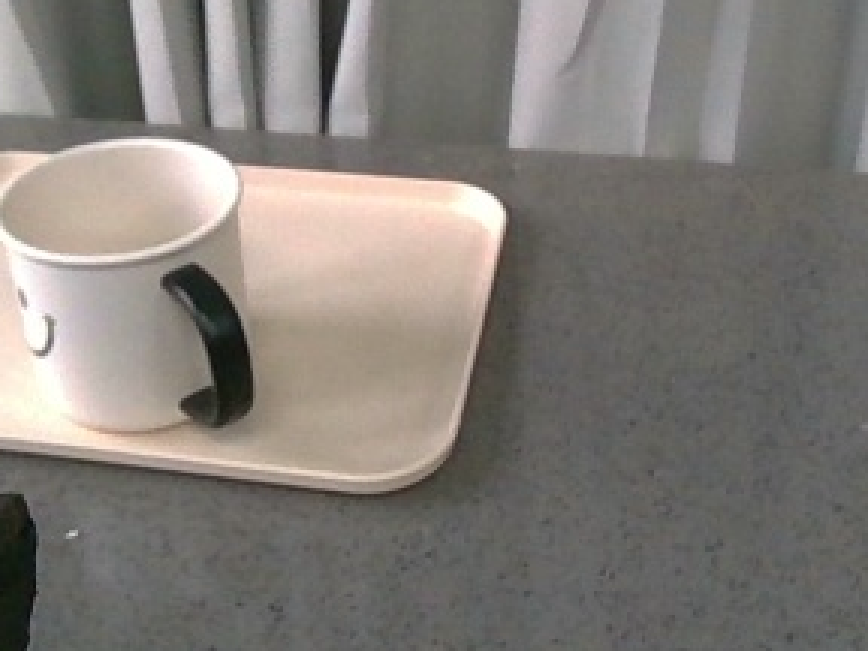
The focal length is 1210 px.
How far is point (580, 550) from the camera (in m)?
0.418
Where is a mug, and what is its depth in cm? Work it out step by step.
Location: (170, 327)
Edge pixels: (17, 292), (243, 278)
Size in the image = √((243 - 17)² + (292 - 278)²) = 226 px
Real size ≈ 8.2 cm
Depth = focal length · real size / size in the image = 1210 · 8.2 / 226 = 43.9 cm
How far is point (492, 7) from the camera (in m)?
0.658
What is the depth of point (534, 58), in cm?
64.5
